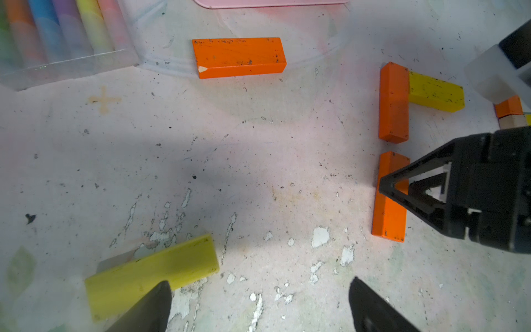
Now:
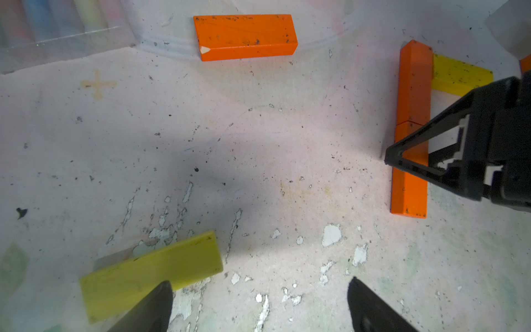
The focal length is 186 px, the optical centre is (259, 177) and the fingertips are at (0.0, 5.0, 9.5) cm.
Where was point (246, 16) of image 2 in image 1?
[239, 39]
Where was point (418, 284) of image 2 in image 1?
[402, 282]
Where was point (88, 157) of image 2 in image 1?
[94, 166]
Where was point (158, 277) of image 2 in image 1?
[158, 278]
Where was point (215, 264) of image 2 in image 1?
[212, 265]
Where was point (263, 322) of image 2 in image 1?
[258, 320]
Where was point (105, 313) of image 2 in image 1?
[108, 312]
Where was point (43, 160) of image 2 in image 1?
[52, 169]
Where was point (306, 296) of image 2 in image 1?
[297, 295]
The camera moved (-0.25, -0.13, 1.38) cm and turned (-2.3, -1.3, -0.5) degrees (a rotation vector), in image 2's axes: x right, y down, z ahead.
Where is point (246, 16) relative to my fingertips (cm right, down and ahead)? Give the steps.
In image 1: (239, 39)
Lens distortion: small
With the camera's turn undone = (239, 39) rotated by (2.3, 1.3, 0.5) degrees = (244, 27)
Parallax in y = 27 - 16 = 11 px
Pixels from centre = 27 - 177 = -150 px
Depth = (focal length · move down - pixels from centre · move ahead) / parallax = (186 · (-0.13) - (-150) · 1.38) / 11 = (-24.18 - (-207)) / 11 = 182.82 / 11 = 16.6 cm
Right of the camera ≈ -1.2 cm
Down from the camera ≈ -13.5 cm
Offset = (right, down, depth) - fingertips = (-1.2, -13.5, 16.6) - (0.0, 5.0, 9.5) = (-1.2, -18.5, 7.1) cm
Between the fingers? no
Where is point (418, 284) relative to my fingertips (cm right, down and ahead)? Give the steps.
In image 1: (402, 282)
Lens distortion: small
With the camera's turn undone = (402, 282) rotated by (2.3, 1.3, 0.5) degrees = (405, 275)
Parallax in x = 405 - 418 = -13 px
Pixels from centre = 405 - 259 = 146 px
Depth = (focal length · move right - pixels from centre · move ahead) / parallax = (186 · (-0.25) - 146 · 1.38) / (-13) = (-46.5 - 201.48) / (-13) = -247.98 / (-13) = 19.1 cm
Right of the camera ≈ 16.4 cm
Down from the camera ≈ 10.2 cm
Offset = (right, down, depth) - fingertips = (16.4, 10.2, 19.1) - (0.0, 5.0, 9.5) = (16.4, 5.2, 9.6) cm
Between the fingers? no
